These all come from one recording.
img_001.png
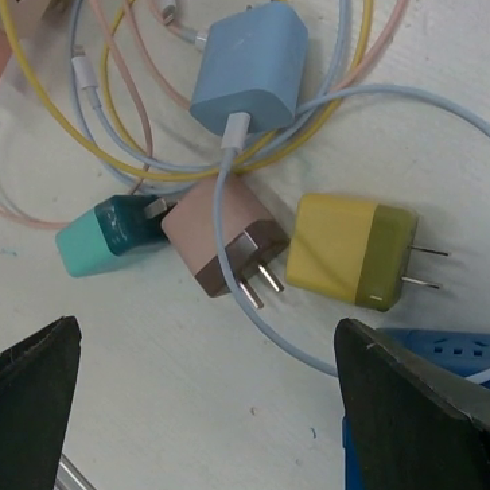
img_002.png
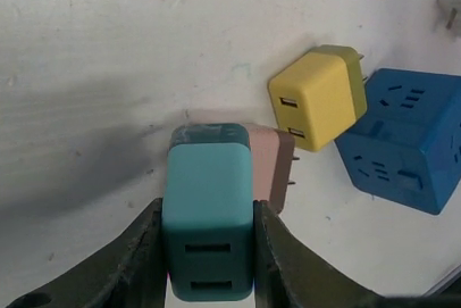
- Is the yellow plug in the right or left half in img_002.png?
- right
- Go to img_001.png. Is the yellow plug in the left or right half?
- right
